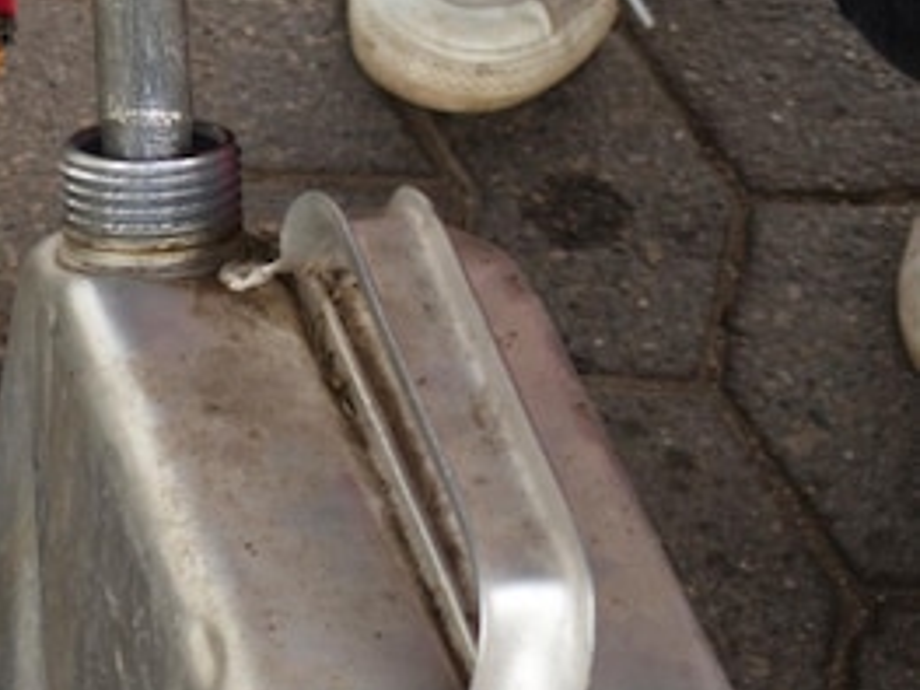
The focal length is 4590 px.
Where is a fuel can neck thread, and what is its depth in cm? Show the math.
Location: (152, 208)
Edge pixels: (64, 211), (243, 201)
Size in the image = √((243 - 64)² + (211 - 201)²) = 179 px
True size ≈ 4.8 cm
Depth = focal length · true size / size in the image = 4590 · 4.8 / 179 = 123.1 cm
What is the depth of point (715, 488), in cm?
174.5
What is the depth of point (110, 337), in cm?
122.2
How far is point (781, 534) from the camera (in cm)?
173.0
